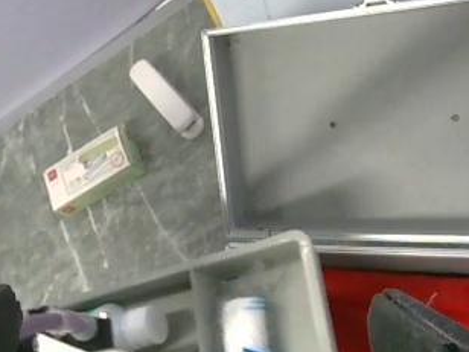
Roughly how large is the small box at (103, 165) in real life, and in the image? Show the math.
Actual span ≈ 11.8 cm
Endpoints: (49, 198), (135, 146)
Span in the image = sqrt((135 - 49)^2 + (198 - 146)^2) = 100 px
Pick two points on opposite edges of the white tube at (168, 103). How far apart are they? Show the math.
Actual span ≈ 10.9 cm
Endpoints: (131, 66), (198, 133)
Span in the image = sqrt((198 - 131)^2 + (133 - 66)^2) = 95 px
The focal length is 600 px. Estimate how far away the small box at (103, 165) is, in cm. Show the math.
Distance from the camera = focal length * actual span / span in the image = 600 * 11.8 / 100 = 70.8 cm
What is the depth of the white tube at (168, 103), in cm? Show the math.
Distance from the camera = focal length * actual span / span in the image = 600 * 10.9 / 95 = 68.8 cm
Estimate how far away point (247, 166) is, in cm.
49.0
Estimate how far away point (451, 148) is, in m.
0.417
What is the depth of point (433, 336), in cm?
11.2
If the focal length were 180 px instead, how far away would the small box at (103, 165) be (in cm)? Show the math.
Distance from the camera = focal length * actual span / span in the image = 180 * 11.8 / 100 = 21.2 cm
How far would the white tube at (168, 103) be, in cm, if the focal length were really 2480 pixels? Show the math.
Distance from the camera = focal length * actual span / span in the image = 2480 * 10.9 / 95 = 284.5 cm
